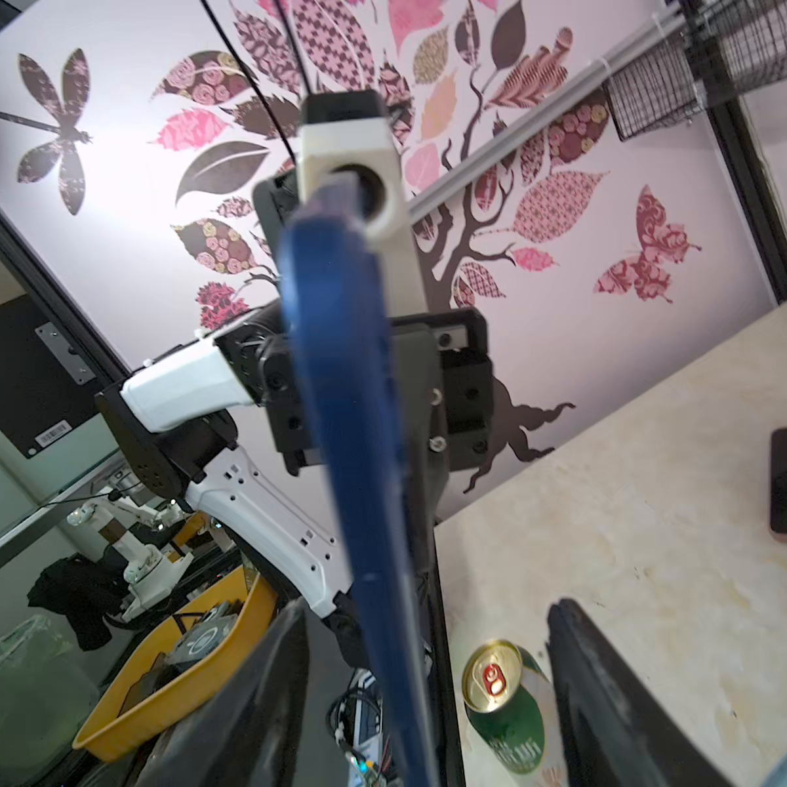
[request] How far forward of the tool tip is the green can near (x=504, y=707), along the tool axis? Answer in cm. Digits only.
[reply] 12.4
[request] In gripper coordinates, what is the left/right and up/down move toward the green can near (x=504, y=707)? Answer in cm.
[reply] right: 5.2; down: 25.3
